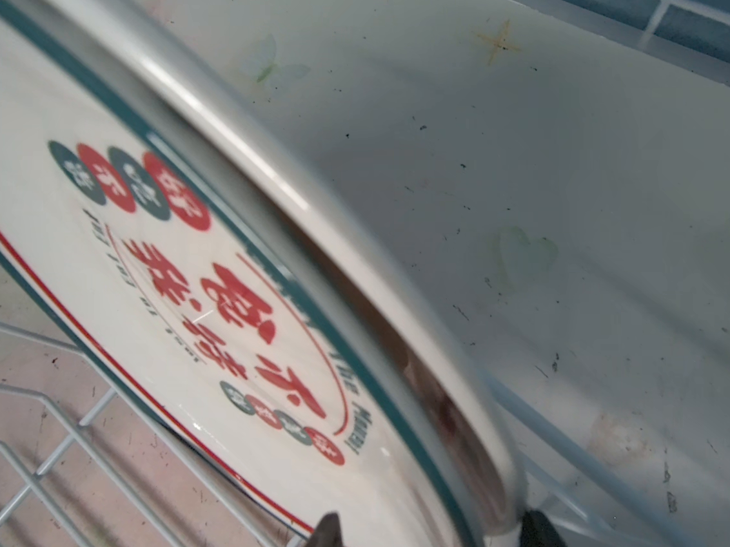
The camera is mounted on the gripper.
### Which of the two, the spot at pixel (447, 162) or the spot at pixel (300, 540), is further from the camera?
spot at pixel (447, 162)

### How much more depth does the spot at pixel (638, 42) have than the spot at pixel (105, 528), in cm? Round it. Just the number.
5

### The spot at pixel (565, 501) or the spot at pixel (61, 348): which one is farther away from the camera?
spot at pixel (61, 348)

### What is the distance between the camera and the spot at pixel (512, 79), in cm? Round it. Just the number.
27

### Find the real distance, not the image one, between the spot at pixel (61, 348) and the spot at pixel (105, 528). (Unit: cm) Round it. Just the number.
9

### Work out how far the spot at pixel (447, 162) is from the spot at pixel (300, 540). (Unit: cm) Round it. Just the number.
21

